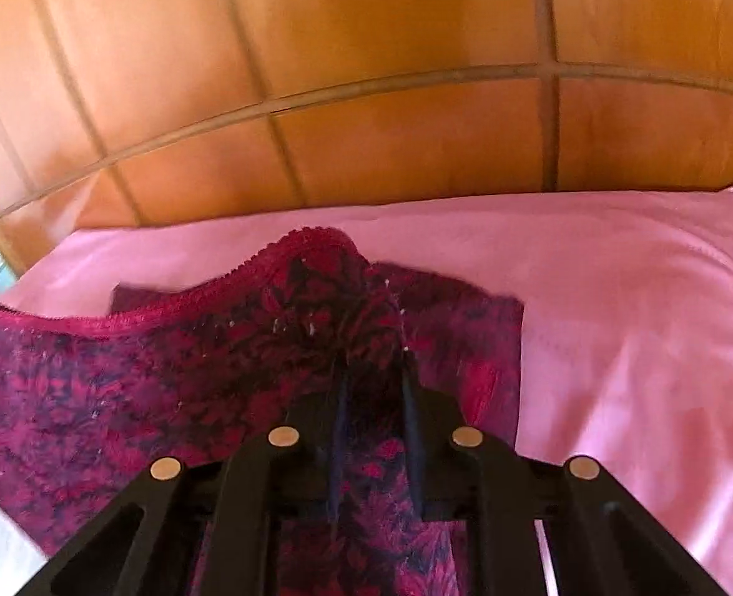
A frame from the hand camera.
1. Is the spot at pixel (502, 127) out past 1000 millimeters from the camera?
no
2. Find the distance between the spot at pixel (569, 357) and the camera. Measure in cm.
29.1 centimeters
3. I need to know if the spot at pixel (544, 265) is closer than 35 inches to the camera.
yes
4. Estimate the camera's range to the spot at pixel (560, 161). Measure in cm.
48.1 centimeters
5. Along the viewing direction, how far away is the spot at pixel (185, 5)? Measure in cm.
37.8 centimeters
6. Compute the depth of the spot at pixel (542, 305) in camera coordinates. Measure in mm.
337 millimeters
